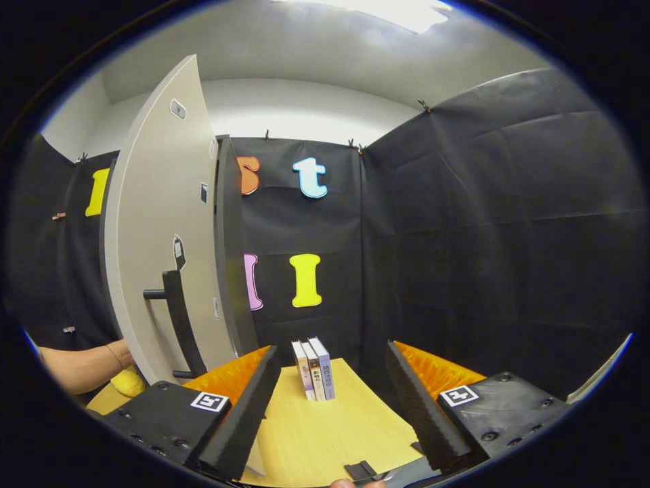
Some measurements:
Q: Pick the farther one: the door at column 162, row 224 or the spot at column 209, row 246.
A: the spot at column 209, row 246
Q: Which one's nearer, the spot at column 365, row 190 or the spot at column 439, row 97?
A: the spot at column 365, row 190
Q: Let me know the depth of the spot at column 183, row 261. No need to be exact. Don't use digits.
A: two hundred thirty-seven millimetres
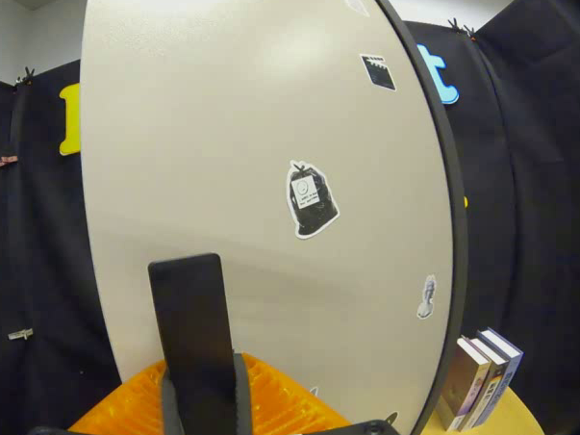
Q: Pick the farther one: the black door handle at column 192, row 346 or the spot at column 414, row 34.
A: the spot at column 414, row 34
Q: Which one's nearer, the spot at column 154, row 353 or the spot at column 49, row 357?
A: the spot at column 154, row 353
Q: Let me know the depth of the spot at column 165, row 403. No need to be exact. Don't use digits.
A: ninety-two millimetres
